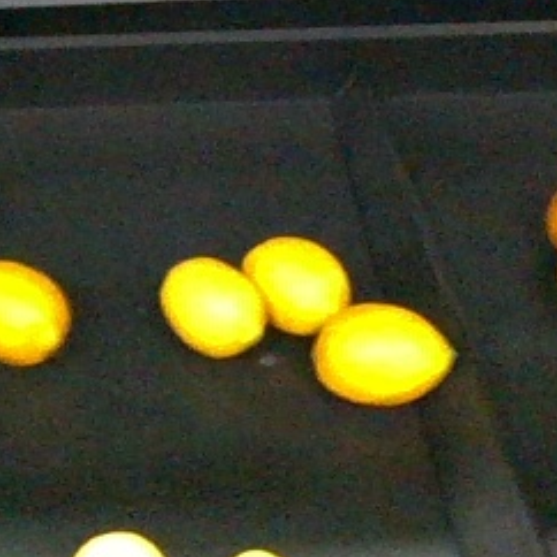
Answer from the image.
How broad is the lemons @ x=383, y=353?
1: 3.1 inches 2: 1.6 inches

1

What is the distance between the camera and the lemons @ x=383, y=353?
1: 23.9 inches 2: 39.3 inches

1

